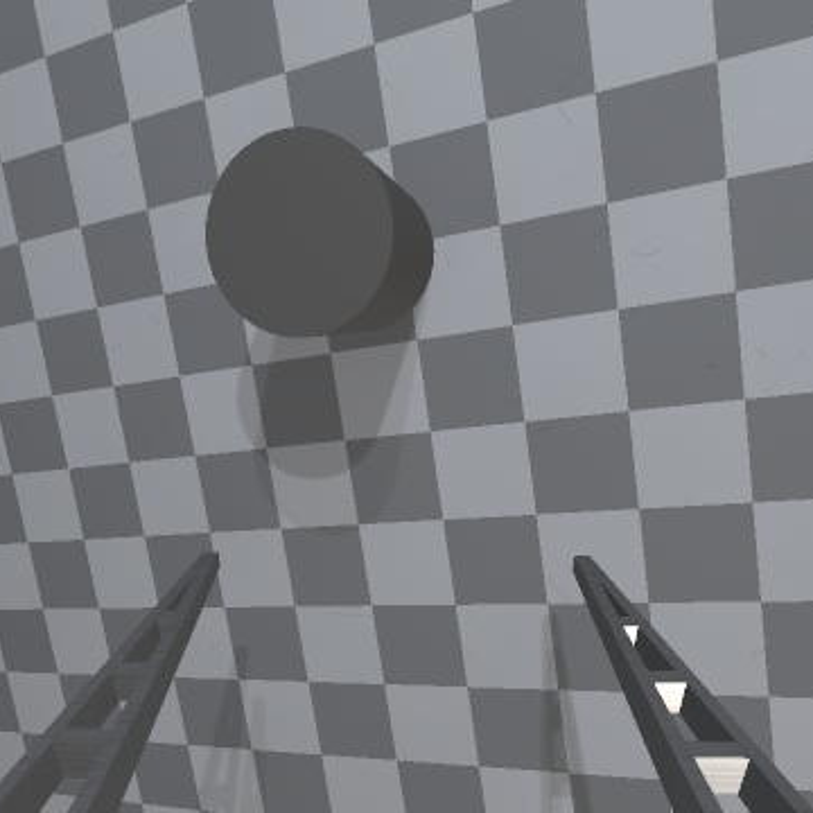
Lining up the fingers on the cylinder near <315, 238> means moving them 2 centimetres to the left and 8 centimetres up.
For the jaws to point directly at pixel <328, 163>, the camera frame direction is up.
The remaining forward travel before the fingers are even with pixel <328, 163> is 2 centimetres.
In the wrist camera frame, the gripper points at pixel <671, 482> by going up.
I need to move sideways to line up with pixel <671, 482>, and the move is 8 centimetres to the right.
